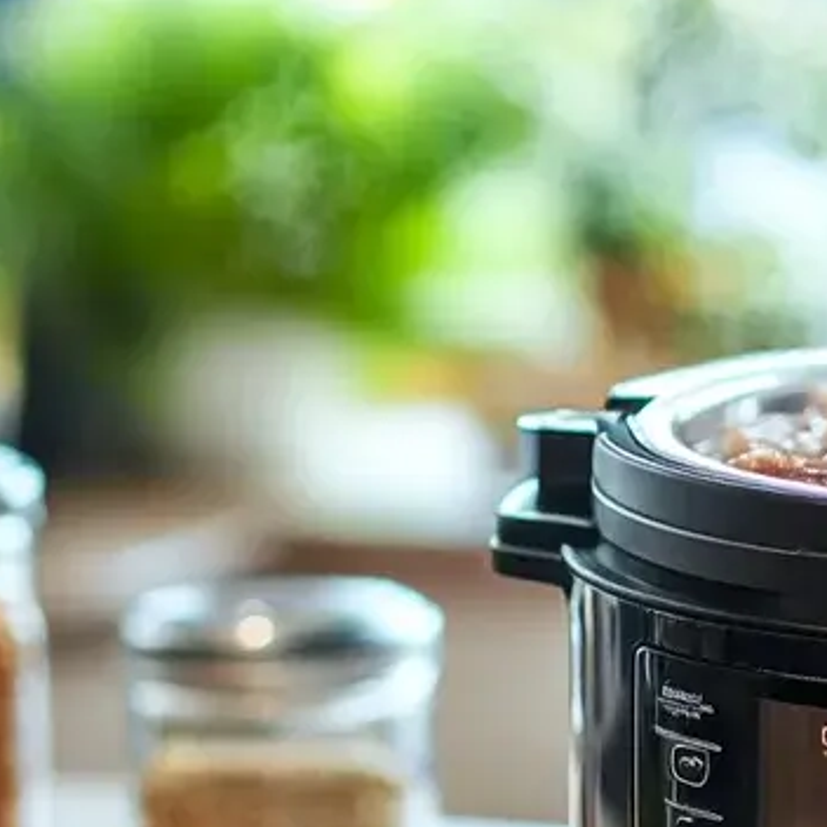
- I'd like the real length of the glass jar lid near (283, 623), please. (in m)
- 0.10 meters.
- What's the distance to the glass jar lid near (283, 623) from the camera position? (in m)
- 1.56 meters.
